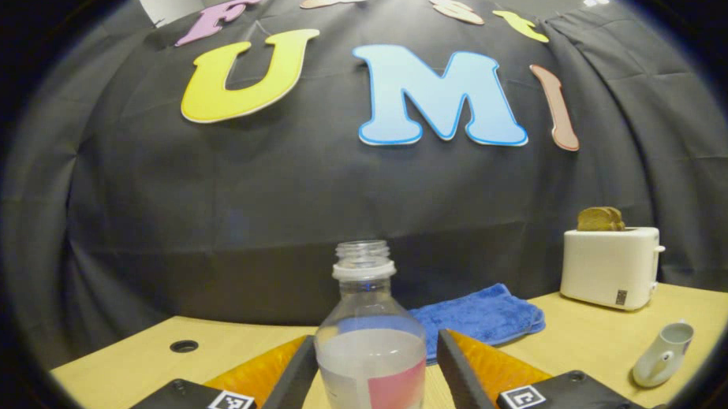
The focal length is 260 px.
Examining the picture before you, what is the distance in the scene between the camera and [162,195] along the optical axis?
0.427m

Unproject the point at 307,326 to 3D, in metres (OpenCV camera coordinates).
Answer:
(-0.117, 0.276, 0.442)

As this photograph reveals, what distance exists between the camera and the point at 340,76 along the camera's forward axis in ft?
1.547

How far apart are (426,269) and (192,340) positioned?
1.617 ft

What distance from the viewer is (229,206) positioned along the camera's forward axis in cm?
43.2

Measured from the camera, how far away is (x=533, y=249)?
1.491 feet

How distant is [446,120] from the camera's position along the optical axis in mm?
463

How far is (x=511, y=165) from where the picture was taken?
0.464m

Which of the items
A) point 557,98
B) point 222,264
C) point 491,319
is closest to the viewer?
point 491,319

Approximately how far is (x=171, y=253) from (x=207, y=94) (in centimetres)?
41.8

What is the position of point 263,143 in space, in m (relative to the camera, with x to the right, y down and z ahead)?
(-0.194, -0.138, 0.447)

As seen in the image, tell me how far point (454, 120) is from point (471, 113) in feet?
0.166

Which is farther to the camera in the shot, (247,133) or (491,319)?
(247,133)

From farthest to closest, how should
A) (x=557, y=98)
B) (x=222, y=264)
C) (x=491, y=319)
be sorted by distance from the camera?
(x=557, y=98), (x=222, y=264), (x=491, y=319)

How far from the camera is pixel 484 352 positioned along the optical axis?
0.095m

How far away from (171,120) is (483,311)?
0.819 metres

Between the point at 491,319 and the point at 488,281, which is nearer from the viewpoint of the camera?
the point at 491,319

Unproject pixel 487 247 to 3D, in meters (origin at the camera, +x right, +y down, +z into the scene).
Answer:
(0.246, 0.094, 0.450)

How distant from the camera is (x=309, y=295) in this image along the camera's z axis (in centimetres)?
43.7

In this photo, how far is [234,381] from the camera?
0.072 metres

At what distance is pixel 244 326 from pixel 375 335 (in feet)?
1.539

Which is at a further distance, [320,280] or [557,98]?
[557,98]

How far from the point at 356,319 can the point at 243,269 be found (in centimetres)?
39.5
